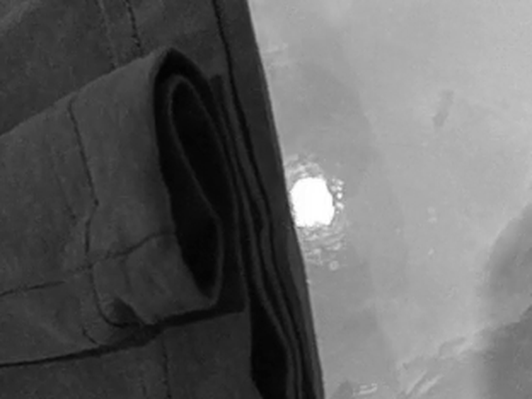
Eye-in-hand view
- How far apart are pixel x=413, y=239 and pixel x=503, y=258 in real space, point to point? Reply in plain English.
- approx 15 mm
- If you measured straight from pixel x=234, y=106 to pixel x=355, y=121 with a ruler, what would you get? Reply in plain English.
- 21 mm or so.
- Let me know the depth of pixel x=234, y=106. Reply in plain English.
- I'd say 101 mm.
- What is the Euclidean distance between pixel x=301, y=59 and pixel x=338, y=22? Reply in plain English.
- 10 mm
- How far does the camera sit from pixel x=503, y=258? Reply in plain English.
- Depth: 89 mm.
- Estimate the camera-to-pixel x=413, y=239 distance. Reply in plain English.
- Looks like 93 mm.
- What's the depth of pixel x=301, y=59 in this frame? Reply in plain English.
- I'd estimate 103 mm.
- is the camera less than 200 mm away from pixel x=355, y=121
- yep
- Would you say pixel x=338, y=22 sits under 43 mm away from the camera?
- nope
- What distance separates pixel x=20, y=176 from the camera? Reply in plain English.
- Pixel x=20, y=176 sits about 110 mm away.
